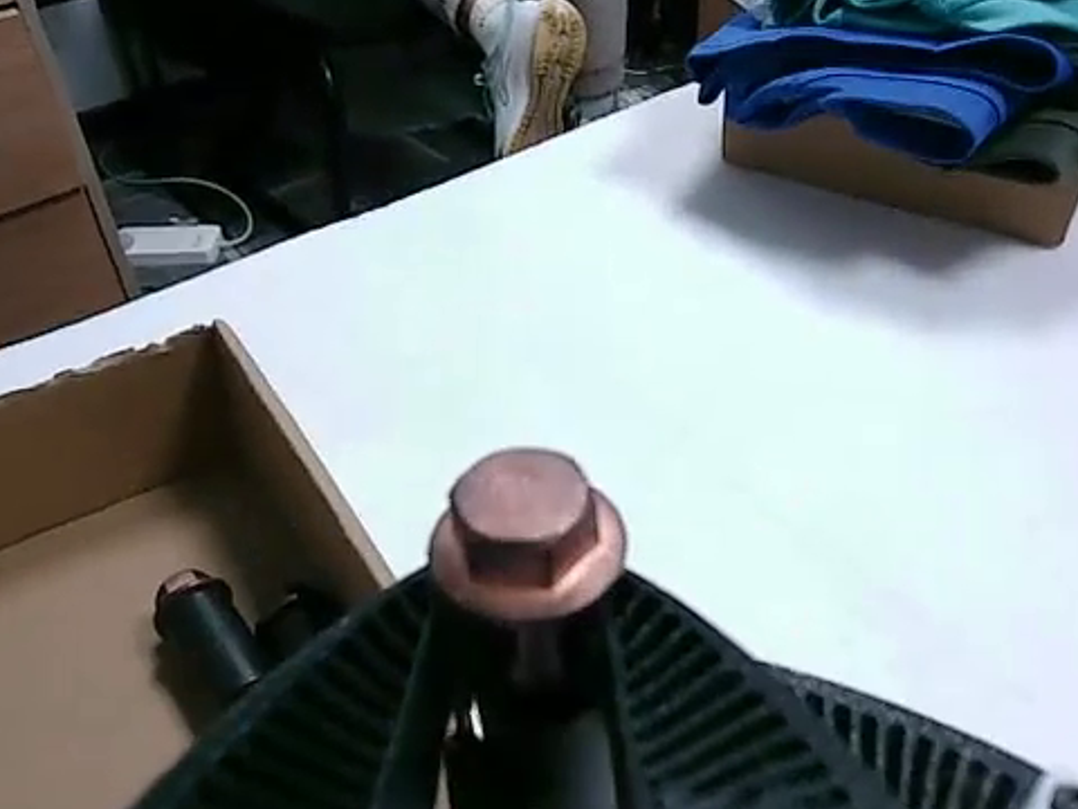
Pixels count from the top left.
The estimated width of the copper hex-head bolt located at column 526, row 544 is 2.0 cm.
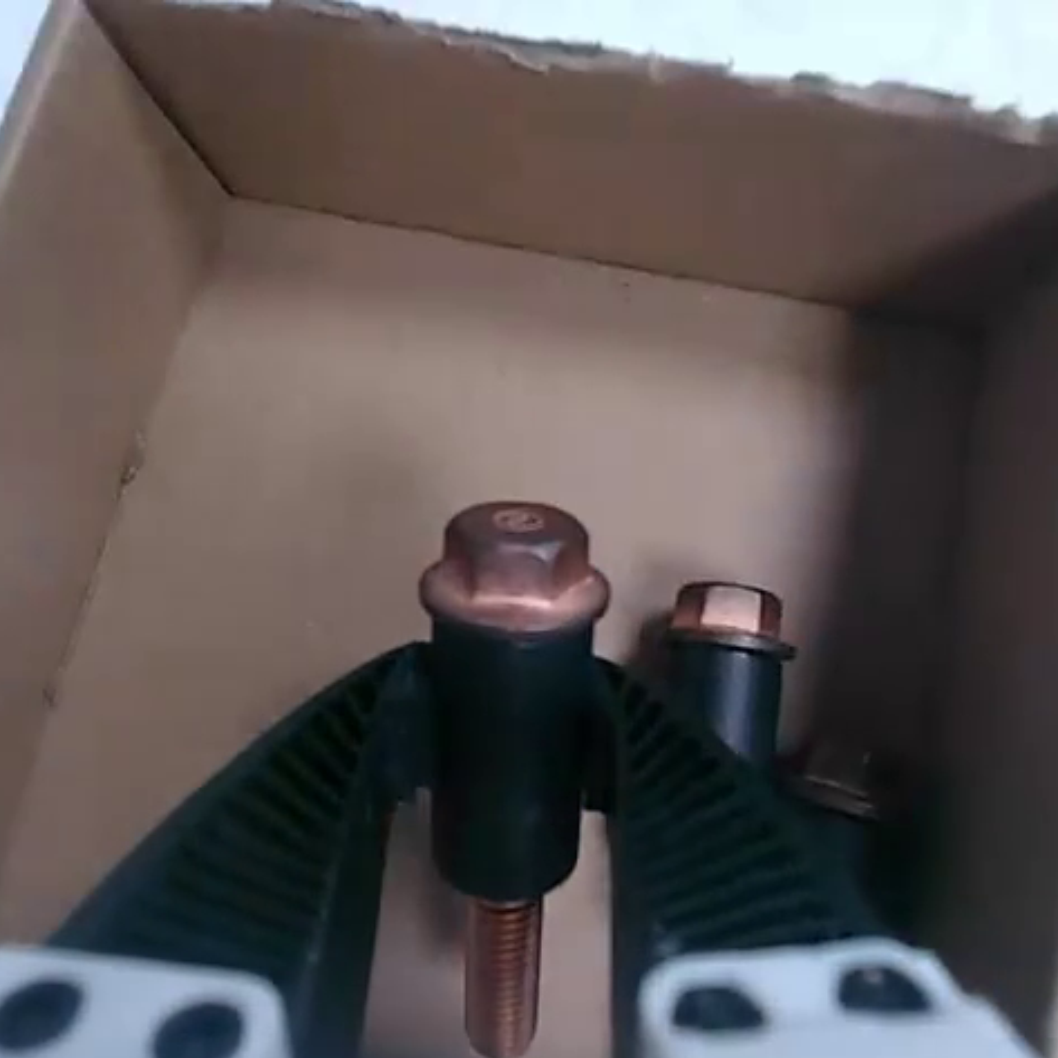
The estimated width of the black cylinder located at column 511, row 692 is 1.8 cm.
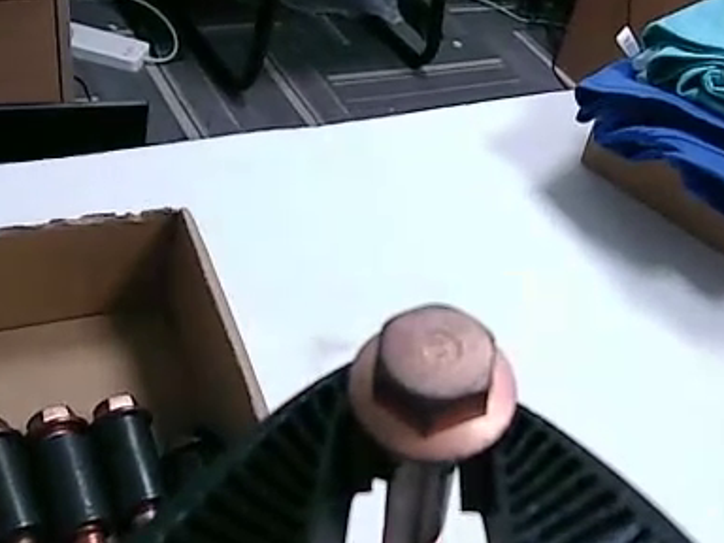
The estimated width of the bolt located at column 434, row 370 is 1.5 cm.
